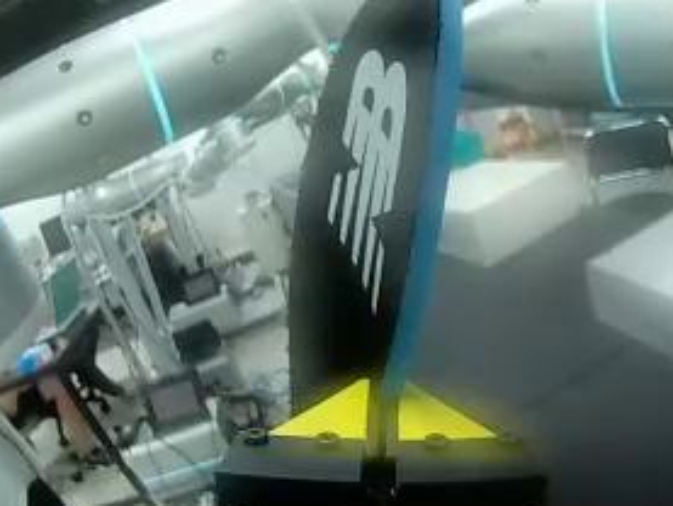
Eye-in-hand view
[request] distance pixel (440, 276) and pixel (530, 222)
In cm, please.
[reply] 24.5 cm
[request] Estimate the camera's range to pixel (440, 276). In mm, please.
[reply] 1176 mm
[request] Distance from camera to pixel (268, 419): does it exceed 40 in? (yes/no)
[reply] yes
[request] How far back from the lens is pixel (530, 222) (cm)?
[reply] 112.6 cm
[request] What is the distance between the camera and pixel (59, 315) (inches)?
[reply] 80.4 in
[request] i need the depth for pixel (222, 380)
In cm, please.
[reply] 240.8 cm
